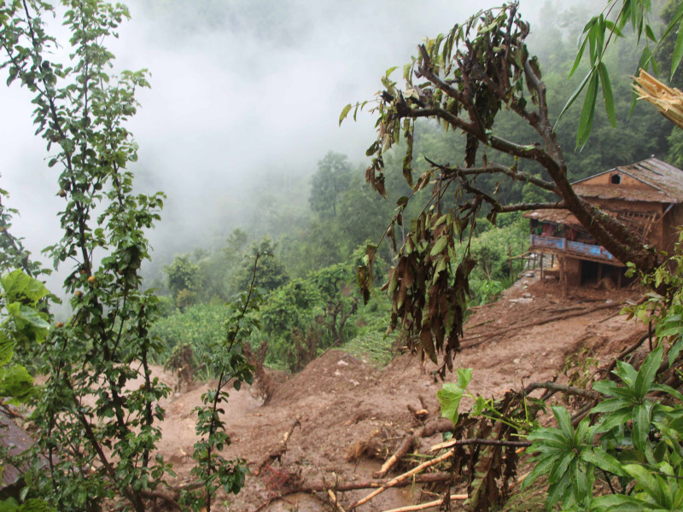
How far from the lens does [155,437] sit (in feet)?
6.71

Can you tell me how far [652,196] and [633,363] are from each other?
7021 millimetres

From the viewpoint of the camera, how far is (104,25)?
2445 millimetres

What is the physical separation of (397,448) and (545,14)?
67574 mm

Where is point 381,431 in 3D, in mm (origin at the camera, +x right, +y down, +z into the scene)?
(338, 1498, 3460)

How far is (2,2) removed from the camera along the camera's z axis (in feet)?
6.64

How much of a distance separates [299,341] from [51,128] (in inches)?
257

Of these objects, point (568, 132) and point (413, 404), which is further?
point (568, 132)

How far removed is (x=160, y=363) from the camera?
376 inches

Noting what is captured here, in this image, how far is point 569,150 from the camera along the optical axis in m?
21.3

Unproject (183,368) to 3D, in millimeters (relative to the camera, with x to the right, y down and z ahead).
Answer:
(-2906, 2059, 7400)

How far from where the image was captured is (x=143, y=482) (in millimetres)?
1929

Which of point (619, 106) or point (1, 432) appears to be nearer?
point (1, 432)

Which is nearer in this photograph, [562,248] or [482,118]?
[482,118]

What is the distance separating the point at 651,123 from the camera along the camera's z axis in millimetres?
21992

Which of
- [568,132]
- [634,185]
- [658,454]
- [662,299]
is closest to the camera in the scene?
[658,454]

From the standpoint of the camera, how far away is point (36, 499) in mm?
648

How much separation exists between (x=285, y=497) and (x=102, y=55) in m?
3.11

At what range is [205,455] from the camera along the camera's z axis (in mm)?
2140

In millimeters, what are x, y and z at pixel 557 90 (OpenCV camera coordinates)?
(11617, -8953, 21948)

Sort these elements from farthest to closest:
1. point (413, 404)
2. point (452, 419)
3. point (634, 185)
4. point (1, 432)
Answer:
point (634, 185) > point (413, 404) > point (1, 432) > point (452, 419)

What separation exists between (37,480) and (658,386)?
2613 mm

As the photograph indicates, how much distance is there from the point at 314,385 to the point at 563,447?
17.5ft
